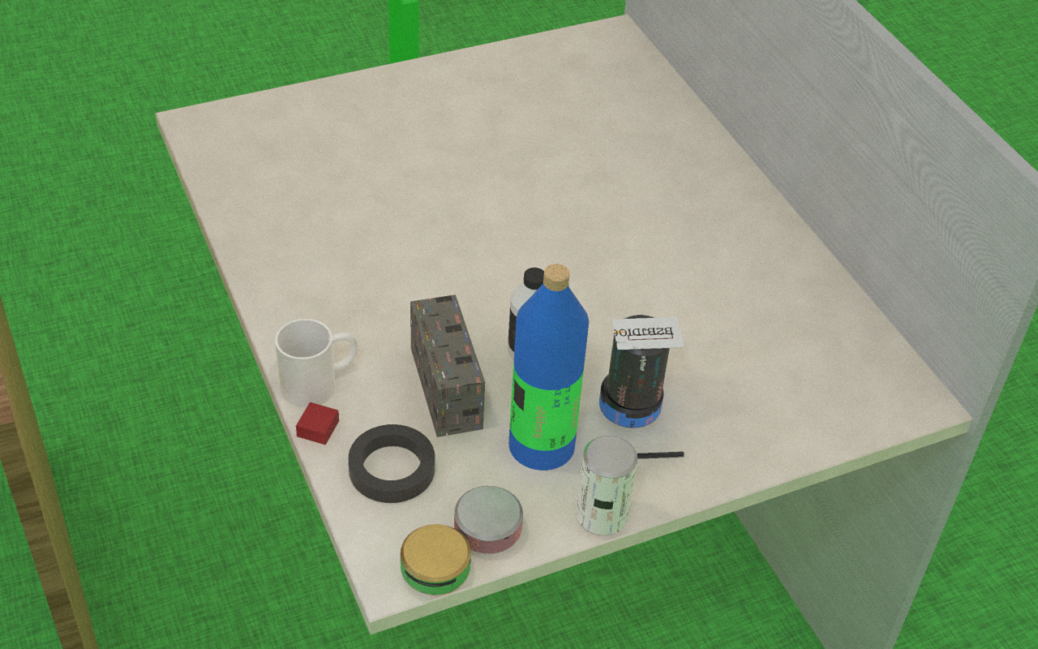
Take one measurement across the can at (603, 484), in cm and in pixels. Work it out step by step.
Actual span ≈ 6.4 cm
Endpoints: (580, 481), (632, 489)
Apparent span = √((632 − 580)² + (489 − 481)²) = 53 px
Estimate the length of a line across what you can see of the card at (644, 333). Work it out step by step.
Actual span ≈ 8.4 cm
Endpoints: (615, 334), (680, 332)
Apparent span = √((680 − 615)² + (334 − 332)²) = 65 px
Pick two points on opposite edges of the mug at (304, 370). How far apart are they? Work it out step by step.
Actual span ≈ 11.4 cm
Endpoints: (291, 403), (324, 324)
Apparent span = √((324 − 291)² + (403 − 324)²) = 86 px
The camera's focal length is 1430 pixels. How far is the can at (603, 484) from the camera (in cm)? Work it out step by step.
Distance from the camera = focal length × actual span / apparent span = 1430 × 6.4 / 53 = 172.7 cm
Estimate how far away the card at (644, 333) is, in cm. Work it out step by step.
Distance from the camera = focal length × actual span / apparent span = 1430 × 8.4 / 65 = 184.8 cm
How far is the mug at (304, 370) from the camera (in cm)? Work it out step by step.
Distance from the camera = focal length × actual span / apparent span = 1430 × 11.4 / 86 = 189.6 cm
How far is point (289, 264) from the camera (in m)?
2.118
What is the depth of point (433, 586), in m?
1.704
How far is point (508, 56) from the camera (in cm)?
252.0
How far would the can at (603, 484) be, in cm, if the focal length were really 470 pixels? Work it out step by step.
Distance from the camera = focal length × actual span / apparent span = 470 × 6.4 / 53 = 56.8 cm
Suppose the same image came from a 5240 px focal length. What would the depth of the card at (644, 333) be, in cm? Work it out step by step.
Distance from the camera = focal length × actual span / apparent span = 5240 × 8.4 / 65 = 677.2 cm
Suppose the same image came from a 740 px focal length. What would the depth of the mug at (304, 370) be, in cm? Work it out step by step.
Distance from the camera = focal length × actual span / apparent span = 740 × 11.4 / 86 = 98.1 cm
